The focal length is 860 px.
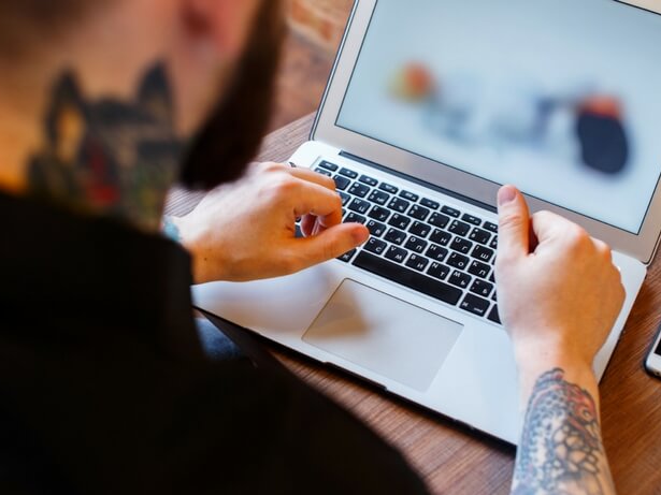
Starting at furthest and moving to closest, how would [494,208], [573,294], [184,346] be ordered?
[494,208] > [573,294] > [184,346]

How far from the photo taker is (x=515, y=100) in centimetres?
95

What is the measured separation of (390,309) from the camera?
0.88 meters

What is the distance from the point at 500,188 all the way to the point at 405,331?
203mm

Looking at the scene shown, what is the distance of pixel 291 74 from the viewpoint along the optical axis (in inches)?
104

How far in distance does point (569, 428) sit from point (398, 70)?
46cm

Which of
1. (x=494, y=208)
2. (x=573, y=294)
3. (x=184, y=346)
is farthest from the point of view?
(x=494, y=208)

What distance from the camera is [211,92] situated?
0.53m

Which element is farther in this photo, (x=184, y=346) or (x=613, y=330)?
(x=613, y=330)

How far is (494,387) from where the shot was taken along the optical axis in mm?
811

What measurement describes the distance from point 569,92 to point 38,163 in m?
0.66

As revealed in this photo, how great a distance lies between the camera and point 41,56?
418 millimetres

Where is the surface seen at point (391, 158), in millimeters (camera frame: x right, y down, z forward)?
(72, -105, 1005)

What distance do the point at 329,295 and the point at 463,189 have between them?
211 millimetres

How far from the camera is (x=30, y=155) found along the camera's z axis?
17.2 inches

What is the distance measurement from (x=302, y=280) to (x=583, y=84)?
0.37m

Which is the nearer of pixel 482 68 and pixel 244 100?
pixel 244 100

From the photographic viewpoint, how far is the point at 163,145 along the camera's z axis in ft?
1.65

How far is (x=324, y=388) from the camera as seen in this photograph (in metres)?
0.82

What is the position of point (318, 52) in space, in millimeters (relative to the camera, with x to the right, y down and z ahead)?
(-38, -620, 2713)

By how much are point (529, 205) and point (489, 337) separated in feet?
0.60

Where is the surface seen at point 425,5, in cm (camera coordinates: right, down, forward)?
(11, -28, 97)
